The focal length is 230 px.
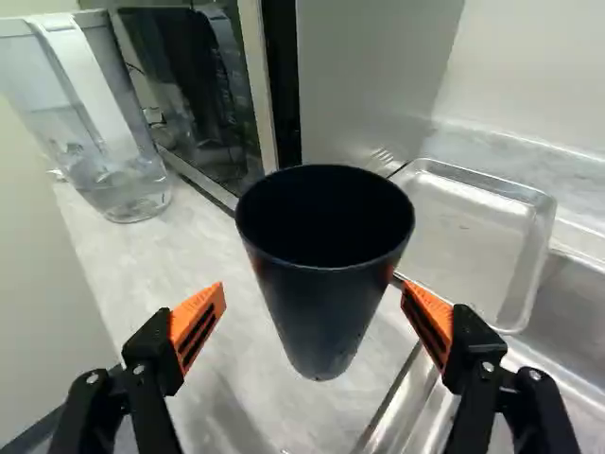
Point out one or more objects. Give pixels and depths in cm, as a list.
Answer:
- counter (236,379): 20.4 cm
- dark cup (327,293): 9.3 cm

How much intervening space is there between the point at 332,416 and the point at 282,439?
0.04m

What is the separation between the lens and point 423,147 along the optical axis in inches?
19.13

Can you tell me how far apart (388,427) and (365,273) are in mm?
167

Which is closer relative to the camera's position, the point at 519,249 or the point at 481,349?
the point at 481,349

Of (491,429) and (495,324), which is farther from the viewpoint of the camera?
(495,324)

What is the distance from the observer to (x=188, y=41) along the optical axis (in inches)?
7.81

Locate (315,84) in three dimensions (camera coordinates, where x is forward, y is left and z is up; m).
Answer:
(0.184, -0.003, 0.123)

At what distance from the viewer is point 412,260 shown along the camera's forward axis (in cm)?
30.0

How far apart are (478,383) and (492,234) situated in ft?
1.05

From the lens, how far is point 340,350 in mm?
147

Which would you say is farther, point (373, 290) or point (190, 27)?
point (190, 27)

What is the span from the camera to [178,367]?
0.12m

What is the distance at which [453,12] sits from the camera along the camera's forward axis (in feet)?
1.00

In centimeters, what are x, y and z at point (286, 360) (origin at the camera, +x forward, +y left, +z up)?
(21.4, 2.3, -11.8)

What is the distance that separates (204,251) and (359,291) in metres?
0.28

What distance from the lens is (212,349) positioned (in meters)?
0.22

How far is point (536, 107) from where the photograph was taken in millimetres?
360
